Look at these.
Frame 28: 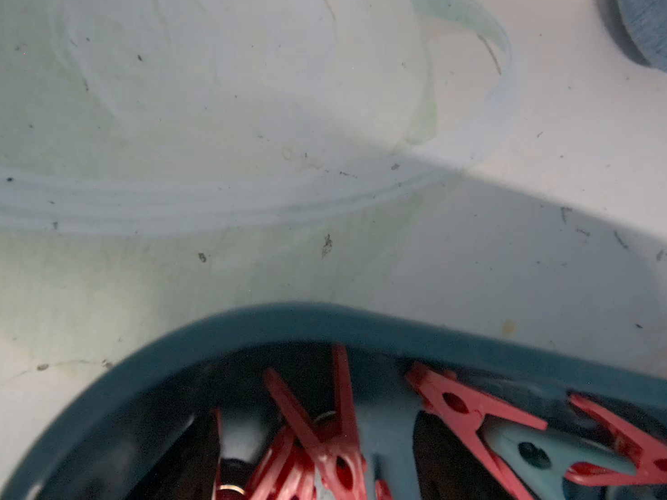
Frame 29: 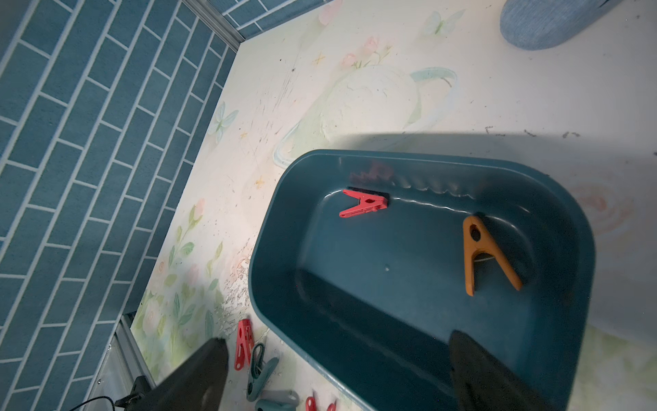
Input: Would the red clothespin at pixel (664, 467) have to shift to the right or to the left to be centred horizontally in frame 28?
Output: Left.
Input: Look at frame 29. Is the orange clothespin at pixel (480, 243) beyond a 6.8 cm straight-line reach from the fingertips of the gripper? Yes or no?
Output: Yes.
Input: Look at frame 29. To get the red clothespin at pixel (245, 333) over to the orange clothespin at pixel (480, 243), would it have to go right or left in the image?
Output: Right.
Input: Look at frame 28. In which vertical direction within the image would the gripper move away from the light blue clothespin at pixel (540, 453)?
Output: Up.
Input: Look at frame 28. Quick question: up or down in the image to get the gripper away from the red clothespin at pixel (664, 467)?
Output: Up.
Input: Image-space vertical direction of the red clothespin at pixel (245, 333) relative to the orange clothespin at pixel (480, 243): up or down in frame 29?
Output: Down.
